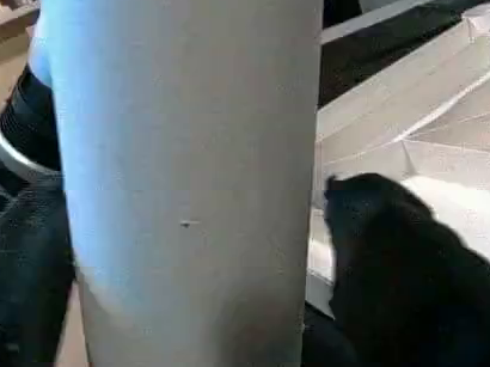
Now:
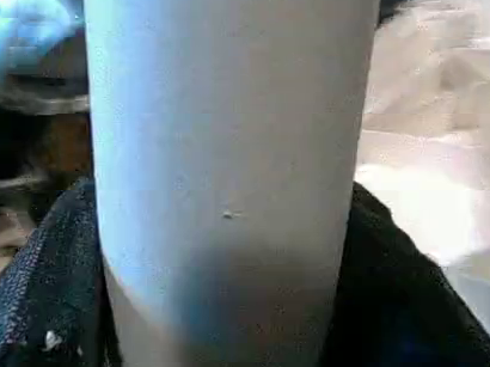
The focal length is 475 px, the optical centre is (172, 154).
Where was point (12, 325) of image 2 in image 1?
on the gripper
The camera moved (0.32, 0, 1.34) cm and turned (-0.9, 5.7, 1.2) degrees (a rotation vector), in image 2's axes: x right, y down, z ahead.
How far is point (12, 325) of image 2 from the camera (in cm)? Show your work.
In image 1: it moves with the camera, so can't triangulate
Depth ≈ 6.1 cm
